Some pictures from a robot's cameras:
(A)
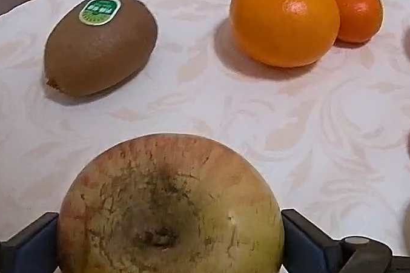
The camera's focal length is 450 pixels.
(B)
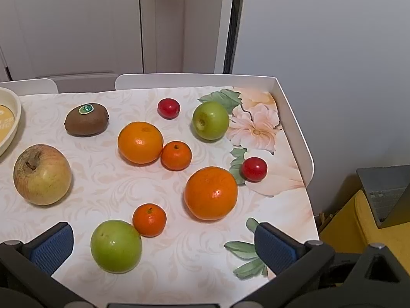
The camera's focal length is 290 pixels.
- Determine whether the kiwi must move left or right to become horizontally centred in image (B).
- Right.
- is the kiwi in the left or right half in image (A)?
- Left.
